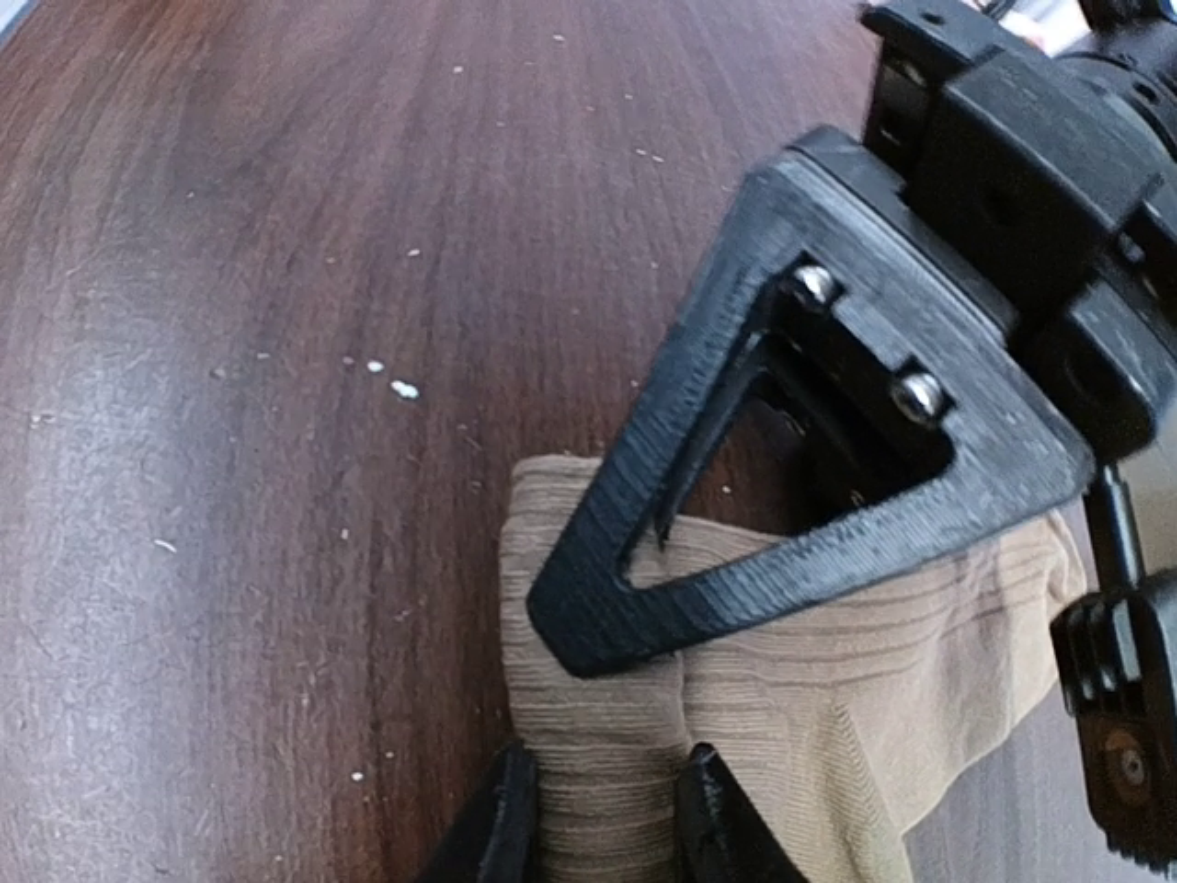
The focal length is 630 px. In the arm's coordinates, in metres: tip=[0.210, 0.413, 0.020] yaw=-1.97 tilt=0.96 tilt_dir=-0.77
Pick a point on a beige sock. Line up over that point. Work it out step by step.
Beige sock: at (843, 709)
Where the gripper would land: (607, 771)
Error right in the picture ≈ 0.065 m
Error up in the picture ≈ 0.008 m
Picture right, in the arm's axes = (cos(yaw), sin(yaw)) = (cos(-1.97), sin(-1.97)) = (-0.389, -0.921)
Picture up, in the arm's axes = (-sin(yaw), cos(yaw)) = (0.921, -0.389)
Move = error right × picture right + error up × picture up = 0.065 × (-0.389, -0.921) + 0.008 × (0.921, -0.389) = (-0.018, -0.063) m
Target = tip + move = (0.210, 0.413) + (-0.018, -0.063) = (0.192, 0.350) m
Distance to move = √((-0.018)² + (-0.063)²) = 0.066 m
Lined up already (within 0.02 m)? 0.066 ≥ 0.02, so no
